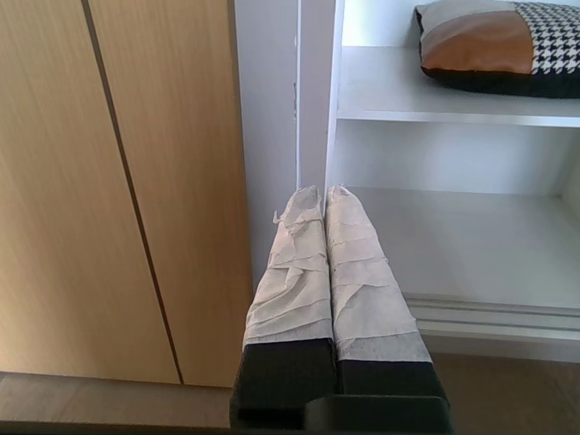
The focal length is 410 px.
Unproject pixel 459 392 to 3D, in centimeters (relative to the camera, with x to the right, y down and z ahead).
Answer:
(37.2, 38.5, 91.1)

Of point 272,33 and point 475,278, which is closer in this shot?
point 272,33

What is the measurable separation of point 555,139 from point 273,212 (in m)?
0.966

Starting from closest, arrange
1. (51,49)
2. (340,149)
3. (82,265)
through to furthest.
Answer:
(51,49)
(82,265)
(340,149)

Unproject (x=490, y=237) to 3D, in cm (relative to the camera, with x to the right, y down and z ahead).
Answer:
(57.7, 6.0, 120.3)

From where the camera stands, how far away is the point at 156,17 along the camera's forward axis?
47.8 centimetres

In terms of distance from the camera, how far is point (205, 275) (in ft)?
2.286

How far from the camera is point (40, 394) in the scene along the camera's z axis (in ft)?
3.010

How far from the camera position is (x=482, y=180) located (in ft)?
4.446

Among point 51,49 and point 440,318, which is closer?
point 51,49

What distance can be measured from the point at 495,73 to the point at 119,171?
2.249 feet

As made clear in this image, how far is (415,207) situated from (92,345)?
3.254 ft

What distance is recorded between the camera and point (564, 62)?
746 millimetres

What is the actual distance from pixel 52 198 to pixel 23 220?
0.079m

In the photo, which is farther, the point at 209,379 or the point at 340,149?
the point at 340,149

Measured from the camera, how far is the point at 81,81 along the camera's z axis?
0.515 metres

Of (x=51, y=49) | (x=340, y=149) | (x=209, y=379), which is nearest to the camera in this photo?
(x=51, y=49)

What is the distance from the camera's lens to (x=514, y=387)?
92.1cm

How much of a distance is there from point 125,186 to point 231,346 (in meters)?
0.397

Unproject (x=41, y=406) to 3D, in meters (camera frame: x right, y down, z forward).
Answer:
(-0.554, 0.422, 0.895)

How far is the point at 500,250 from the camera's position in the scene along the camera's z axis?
1.163 metres

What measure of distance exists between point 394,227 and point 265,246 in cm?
57.5

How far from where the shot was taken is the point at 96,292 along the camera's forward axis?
0.733 meters
